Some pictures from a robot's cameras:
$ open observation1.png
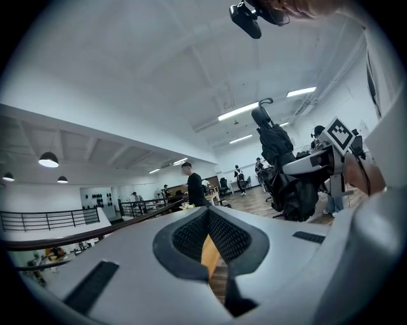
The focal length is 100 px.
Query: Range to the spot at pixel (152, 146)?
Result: 1.74 m
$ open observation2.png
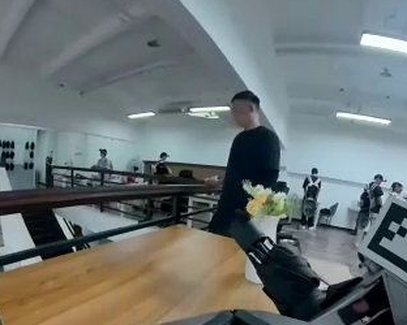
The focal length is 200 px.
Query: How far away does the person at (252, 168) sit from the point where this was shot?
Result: 1.40 m
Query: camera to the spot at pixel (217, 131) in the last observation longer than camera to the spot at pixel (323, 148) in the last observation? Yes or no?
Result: Yes
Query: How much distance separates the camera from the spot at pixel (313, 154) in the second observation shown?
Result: 5.33 m
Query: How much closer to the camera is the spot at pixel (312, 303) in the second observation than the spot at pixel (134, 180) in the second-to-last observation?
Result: 5.54 m
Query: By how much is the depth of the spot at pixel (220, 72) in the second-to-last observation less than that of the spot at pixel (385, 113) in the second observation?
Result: 1.97 m
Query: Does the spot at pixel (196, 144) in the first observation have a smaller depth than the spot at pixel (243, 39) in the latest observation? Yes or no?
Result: No
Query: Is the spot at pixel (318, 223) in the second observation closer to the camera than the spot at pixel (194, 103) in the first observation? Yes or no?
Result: No
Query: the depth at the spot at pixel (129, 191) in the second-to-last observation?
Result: 5.43 m
